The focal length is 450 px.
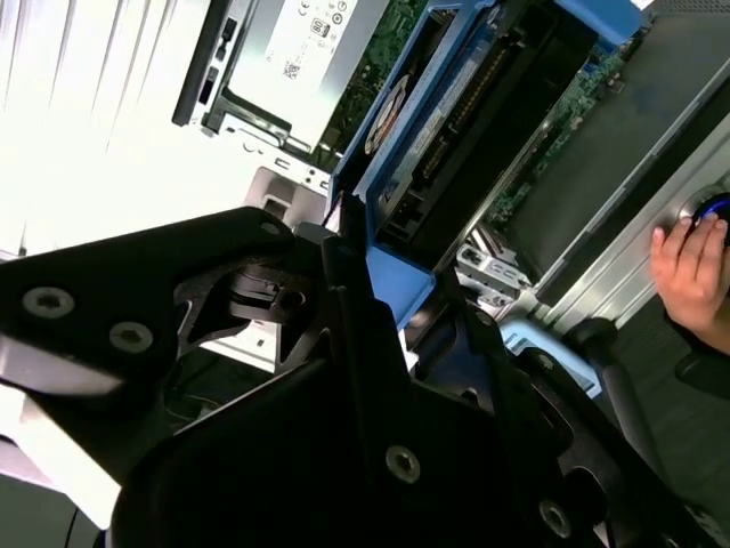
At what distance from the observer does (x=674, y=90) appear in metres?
0.36

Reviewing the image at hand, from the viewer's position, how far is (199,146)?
0.50 metres

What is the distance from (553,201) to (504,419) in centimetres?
42.2

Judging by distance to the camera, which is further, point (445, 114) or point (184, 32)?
point (184, 32)

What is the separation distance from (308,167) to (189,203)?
253 millimetres

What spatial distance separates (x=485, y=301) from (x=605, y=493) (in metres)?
0.38

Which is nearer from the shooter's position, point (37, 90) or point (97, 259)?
point (97, 259)

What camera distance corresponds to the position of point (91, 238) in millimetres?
551

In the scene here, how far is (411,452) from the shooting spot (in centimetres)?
6.9

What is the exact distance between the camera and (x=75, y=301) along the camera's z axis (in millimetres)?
68

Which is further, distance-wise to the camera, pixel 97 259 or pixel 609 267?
pixel 609 267

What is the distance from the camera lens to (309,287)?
10.9 centimetres

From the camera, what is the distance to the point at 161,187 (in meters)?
0.52

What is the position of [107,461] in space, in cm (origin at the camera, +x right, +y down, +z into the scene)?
(-3.4, 2.5, 6.0)

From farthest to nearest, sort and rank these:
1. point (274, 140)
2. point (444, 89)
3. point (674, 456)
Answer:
point (674, 456), point (274, 140), point (444, 89)

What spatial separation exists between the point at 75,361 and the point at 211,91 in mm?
296

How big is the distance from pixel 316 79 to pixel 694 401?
2.24m

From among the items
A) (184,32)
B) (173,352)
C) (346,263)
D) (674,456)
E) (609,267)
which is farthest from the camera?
(674,456)

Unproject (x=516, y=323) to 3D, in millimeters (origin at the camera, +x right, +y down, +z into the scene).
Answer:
(205, 70, 605)

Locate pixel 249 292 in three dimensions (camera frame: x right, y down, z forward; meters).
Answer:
(-0.026, 0.005, 0.105)

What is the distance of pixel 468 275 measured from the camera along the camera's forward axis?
0.44m

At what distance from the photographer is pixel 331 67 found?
1.045ft

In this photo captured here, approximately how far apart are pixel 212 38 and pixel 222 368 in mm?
1580
